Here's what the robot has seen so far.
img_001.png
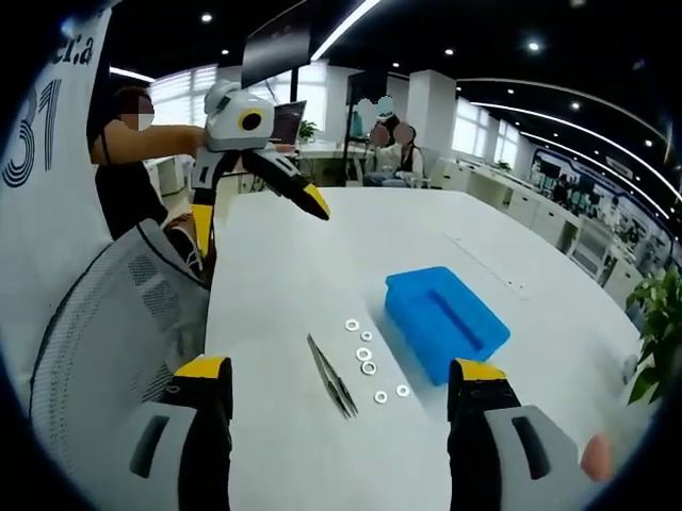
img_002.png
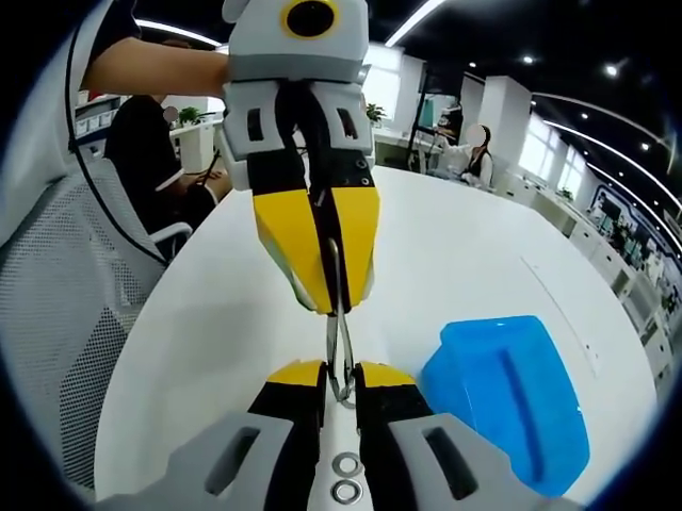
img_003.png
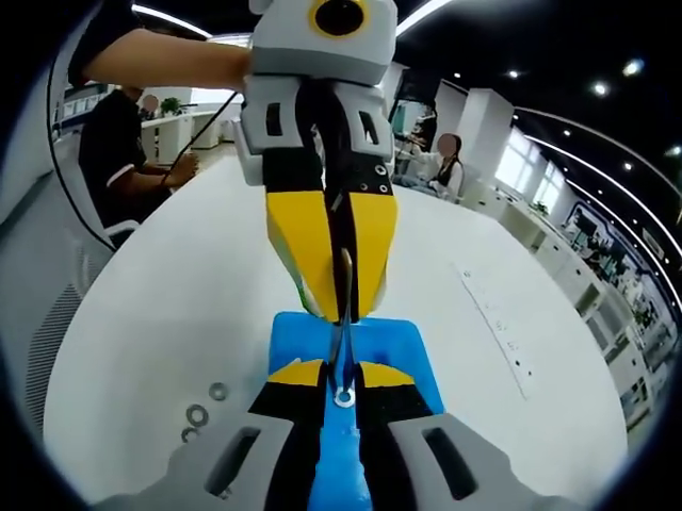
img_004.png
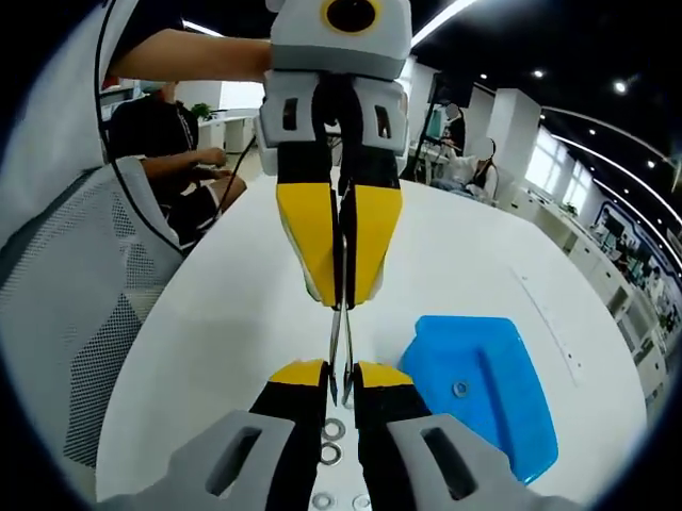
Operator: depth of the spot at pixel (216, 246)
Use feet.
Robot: 0.9 feet
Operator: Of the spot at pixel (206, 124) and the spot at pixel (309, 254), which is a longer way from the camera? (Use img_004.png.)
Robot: the spot at pixel (206, 124)
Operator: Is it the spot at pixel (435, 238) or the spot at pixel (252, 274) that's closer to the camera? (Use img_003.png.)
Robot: the spot at pixel (252, 274)
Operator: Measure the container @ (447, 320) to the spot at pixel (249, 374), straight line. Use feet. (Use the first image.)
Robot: 0.9 feet
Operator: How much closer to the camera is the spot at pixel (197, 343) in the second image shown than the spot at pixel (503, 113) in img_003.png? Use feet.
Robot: 8.2 feet
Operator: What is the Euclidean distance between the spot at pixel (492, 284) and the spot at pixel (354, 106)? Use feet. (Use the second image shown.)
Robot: 0.9 feet
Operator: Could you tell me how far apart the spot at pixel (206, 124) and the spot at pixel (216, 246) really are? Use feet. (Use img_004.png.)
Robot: 10.6 feet
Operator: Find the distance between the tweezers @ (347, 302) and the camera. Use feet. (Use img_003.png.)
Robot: 0.3 feet
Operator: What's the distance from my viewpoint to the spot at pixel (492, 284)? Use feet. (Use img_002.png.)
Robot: 0.9 feet
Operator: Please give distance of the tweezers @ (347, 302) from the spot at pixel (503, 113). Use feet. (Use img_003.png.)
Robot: 15.5 feet
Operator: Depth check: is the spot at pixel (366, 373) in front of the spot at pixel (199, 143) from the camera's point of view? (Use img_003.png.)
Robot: yes
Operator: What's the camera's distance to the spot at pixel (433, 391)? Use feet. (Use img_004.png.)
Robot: 0.4 feet
